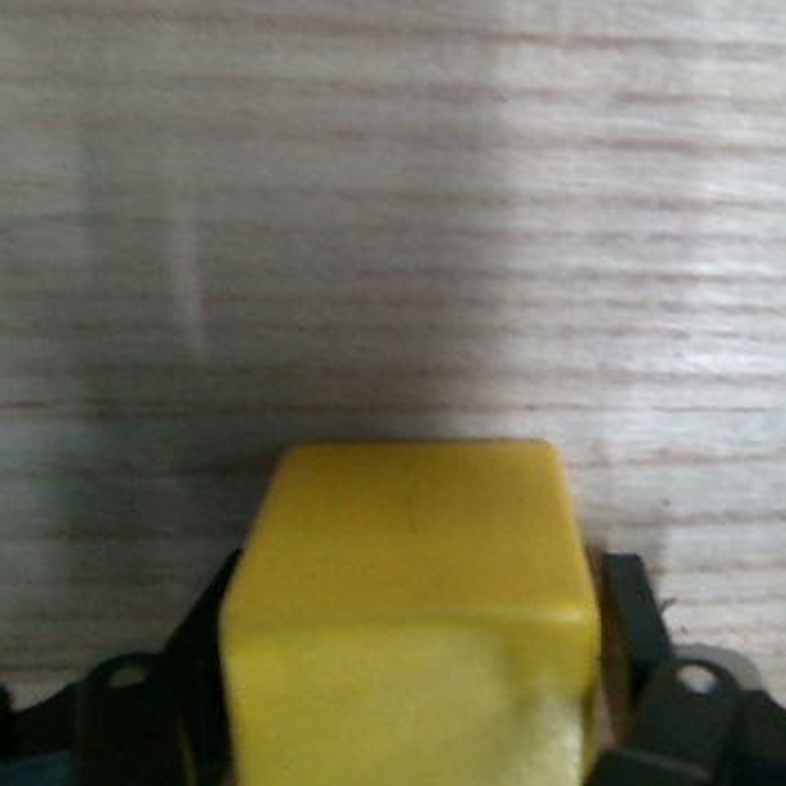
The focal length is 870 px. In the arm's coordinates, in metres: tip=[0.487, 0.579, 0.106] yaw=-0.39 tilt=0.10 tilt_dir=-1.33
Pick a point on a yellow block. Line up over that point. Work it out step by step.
Yellow block: at (413, 626)
Where the gripper would land: (443, 597)
Error right in the image ~ -0.003 m
Error up in the image ~ 0.026 m (measured in the arm's xy plane; from this camera angle, the point appears below the landing spot)
Image right, in the arm's axes = (cos(yaw), sin(yaw)) = (cos(-0.39), sin(-0.39)) = (0.925, -0.380)
Image up, in the arm's axes = (-sin(yaw), cos(yaw)) = (0.380, 0.925)
Move = error right * image right + error up * image up = -0.003 * (0.925, -0.380) + 0.026 * (0.380, 0.925) = (0.007, 0.025) m
Goal = tip + move = (0.487, 0.579) + (0.007, 0.025) = (0.494, 0.604) m
Length of the move = sqrt(0.007**2 + 0.025**2) = 0.026 m
Lined up to begin with (within 0.02 m)? 0.026 >= 0.02, so no
